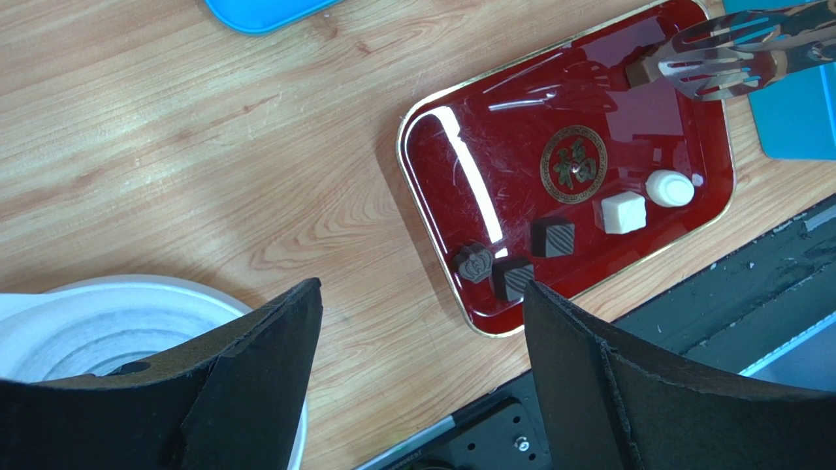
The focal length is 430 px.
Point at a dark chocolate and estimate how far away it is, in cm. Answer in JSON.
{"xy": [552, 230], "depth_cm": 28.9}
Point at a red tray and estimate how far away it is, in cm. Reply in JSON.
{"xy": [492, 128], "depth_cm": 27.9}
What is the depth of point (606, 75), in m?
0.294
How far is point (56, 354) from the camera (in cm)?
22.6
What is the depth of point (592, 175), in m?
0.308
